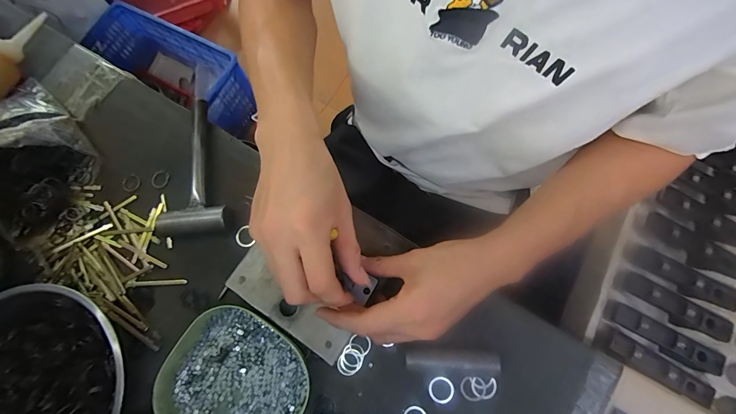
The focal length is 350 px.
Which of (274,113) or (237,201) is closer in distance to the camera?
(274,113)

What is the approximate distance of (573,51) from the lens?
0.792 feet

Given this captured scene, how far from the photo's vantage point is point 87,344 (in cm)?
36.8

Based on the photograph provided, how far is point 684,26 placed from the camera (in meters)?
0.200

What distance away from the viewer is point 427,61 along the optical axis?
301 millimetres

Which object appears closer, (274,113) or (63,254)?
(274,113)

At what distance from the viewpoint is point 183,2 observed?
1440 mm

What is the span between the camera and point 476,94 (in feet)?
1.030

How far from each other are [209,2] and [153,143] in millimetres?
1354

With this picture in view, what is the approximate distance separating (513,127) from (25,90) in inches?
24.40

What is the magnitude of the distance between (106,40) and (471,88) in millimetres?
1429

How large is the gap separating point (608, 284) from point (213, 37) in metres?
1.585

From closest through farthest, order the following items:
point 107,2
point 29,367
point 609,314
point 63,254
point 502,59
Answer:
point 502,59 < point 29,367 < point 63,254 < point 609,314 < point 107,2

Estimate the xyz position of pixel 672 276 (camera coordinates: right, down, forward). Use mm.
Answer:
(446, 102, 517)

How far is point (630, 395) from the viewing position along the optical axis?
0.355m

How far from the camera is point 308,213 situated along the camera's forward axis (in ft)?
0.865

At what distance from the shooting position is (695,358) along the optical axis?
18.96 inches

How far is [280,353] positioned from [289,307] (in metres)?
0.050

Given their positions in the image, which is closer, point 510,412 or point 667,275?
point 510,412

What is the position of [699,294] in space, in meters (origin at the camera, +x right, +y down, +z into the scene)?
(0.474, 0.125, 0.506)

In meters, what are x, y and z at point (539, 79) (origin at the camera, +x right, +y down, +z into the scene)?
(0.131, -0.098, 0.271)

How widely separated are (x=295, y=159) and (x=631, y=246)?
518 millimetres

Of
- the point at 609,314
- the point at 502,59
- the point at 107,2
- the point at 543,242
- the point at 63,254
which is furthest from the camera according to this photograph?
the point at 107,2
